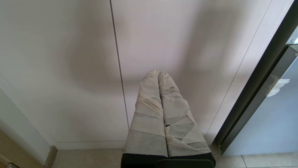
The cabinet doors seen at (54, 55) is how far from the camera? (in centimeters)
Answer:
Approx. 56.4 cm
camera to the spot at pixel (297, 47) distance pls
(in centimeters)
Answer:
Approx. 58.3 cm
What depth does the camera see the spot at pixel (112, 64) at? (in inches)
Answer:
Approx. 24.1 in
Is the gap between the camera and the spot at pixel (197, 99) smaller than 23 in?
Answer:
No
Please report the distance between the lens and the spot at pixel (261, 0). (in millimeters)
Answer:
Approx. 505 mm
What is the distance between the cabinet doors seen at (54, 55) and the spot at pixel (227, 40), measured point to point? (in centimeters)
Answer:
Approx. 57.9 cm
